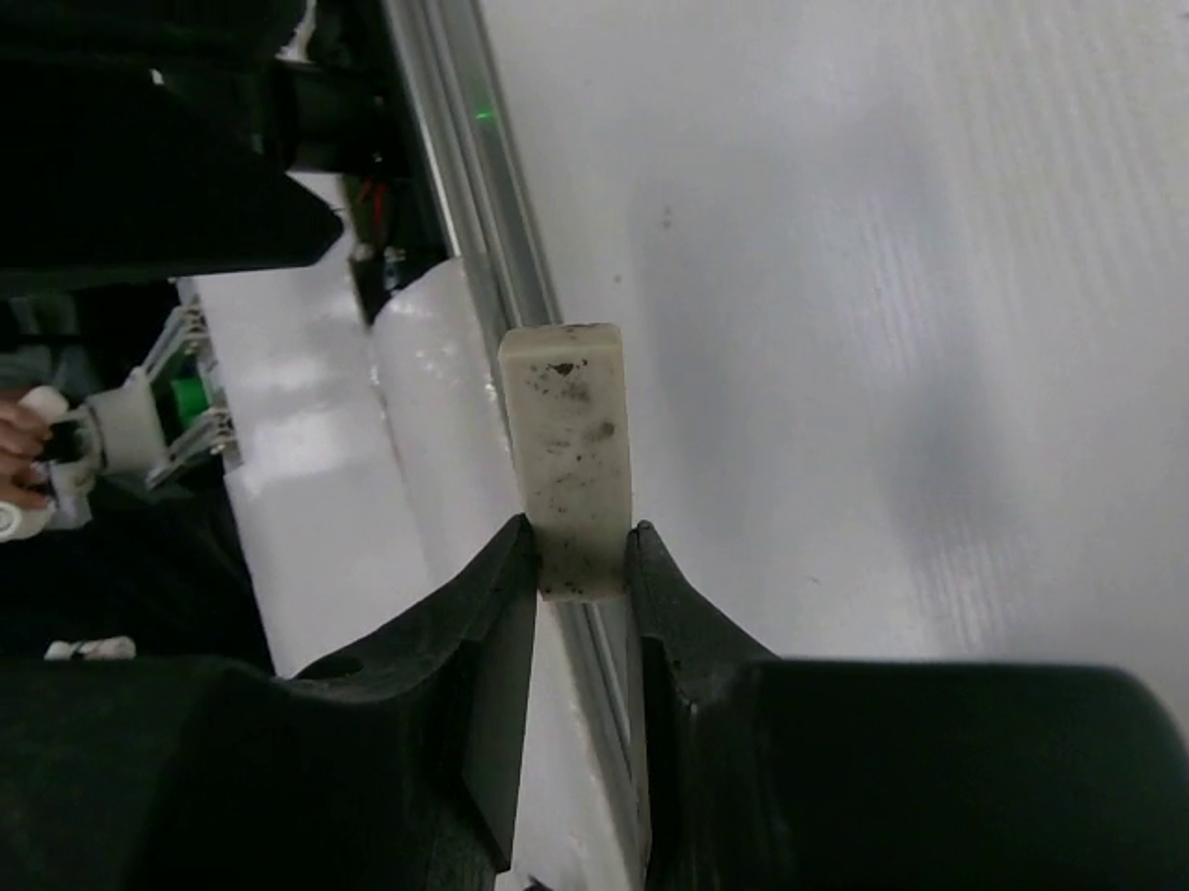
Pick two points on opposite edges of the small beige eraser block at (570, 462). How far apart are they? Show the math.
Actual size: about 2.0 cm
Opposite edges: (514, 466), (627, 459)
Size in pixels = sqrt((627 - 514)^2 + (466 - 459)^2) = 113 px
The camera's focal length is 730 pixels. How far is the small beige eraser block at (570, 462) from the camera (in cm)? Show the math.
Depth = focal length * actual size / size in pixels = 730 * 2.0 / 113 = 12.9 cm
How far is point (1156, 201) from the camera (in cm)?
19.3
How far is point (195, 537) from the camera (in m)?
0.884
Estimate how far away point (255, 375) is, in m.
0.722
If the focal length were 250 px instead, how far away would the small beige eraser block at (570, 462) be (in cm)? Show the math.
Depth = focal length * actual size / size in pixels = 250 * 2.0 / 113 = 4.4 cm
